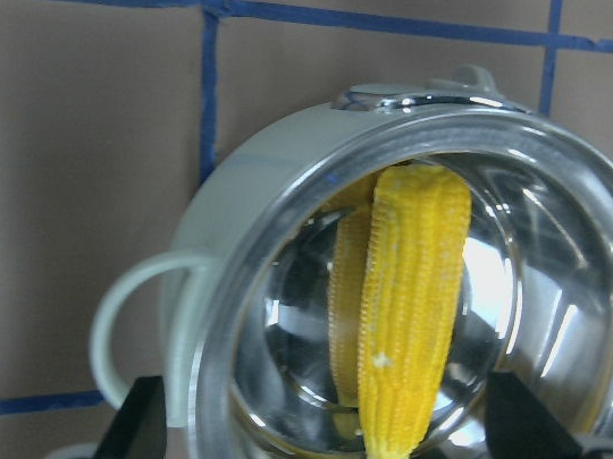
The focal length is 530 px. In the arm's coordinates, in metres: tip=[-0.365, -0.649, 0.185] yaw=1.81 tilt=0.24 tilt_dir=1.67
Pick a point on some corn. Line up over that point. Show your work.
Corn: pixel (421, 206)
Going straight down, the gripper lands at: (230, 247)
Error right in the picture: about 0.085 m
Error up in the picture: about 0.038 m
Picture right, in the arm's axes = (cos(yaw), sin(yaw)) = (cos(1.81), sin(1.81)) = (-0.237, 0.972)
Picture up, in the arm's axes = (-sin(yaw), cos(yaw)) = (-0.972, -0.237)
Move = error right * picture right + error up * picture up = 0.085 * (-0.237, 0.972) + 0.038 * (-0.972, -0.237) = (-0.057, 0.074) m
Goal = tip + move = (-0.365, -0.649) + (-0.057, 0.074) = (-0.422, -0.575) m
Distance to move = sqrt((-0.057)^2 + 0.074^2) = 0.093 m
Lined up before the move (within 0.02 m)? 0.093 >= 0.02, so no
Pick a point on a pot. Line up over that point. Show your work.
Pot: pixel (547, 314)
Going straight down, the gripper lands at: (230, 247)
Error right in the picture: about 0.193 m
Error up in the picture: about -0.042 m
Picture right, in the arm's axes = (cos(yaw), sin(yaw)) = (cos(1.81), sin(1.81)) = (-0.237, 0.972)
Picture up, in the arm's axes = (-sin(yaw), cos(yaw)) = (-0.972, -0.237)
Move = error right * picture right + error up * picture up = 0.193 * (-0.237, 0.972) + (-0.042) * (-0.972, -0.237) = (-0.005, 0.198) m
Goal = tip + move = (-0.365, -0.649) + (-0.005, 0.198) = (-0.370, -0.451) m
Distance to move = sqrt((-0.005)^2 + 0.198^2) = 0.198 m
Lined up before the move (within 0.02 m)? 0.198 >= 0.02, so no
